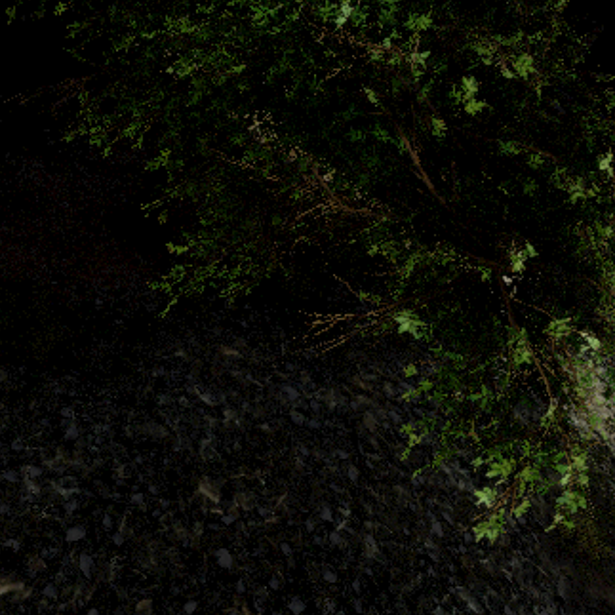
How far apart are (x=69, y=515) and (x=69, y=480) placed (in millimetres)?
351

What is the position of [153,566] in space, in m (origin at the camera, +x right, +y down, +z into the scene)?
(-1.47, 2.35, 6.31)

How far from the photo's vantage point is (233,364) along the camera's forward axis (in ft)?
28.5

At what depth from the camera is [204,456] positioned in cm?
744

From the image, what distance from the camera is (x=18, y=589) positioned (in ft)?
18.5

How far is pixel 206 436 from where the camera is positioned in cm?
764

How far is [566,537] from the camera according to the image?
9.39m

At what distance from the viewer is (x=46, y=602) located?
18.6 ft

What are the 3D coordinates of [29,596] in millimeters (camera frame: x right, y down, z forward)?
(-2342, 2336, 5630)

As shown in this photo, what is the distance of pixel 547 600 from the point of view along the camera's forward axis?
8.49 meters

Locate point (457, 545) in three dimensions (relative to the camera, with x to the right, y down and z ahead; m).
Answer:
(1.87, 2.85, 8.35)

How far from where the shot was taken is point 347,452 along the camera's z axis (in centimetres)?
854

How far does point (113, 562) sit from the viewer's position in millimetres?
6152

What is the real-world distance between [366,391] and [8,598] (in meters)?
5.42
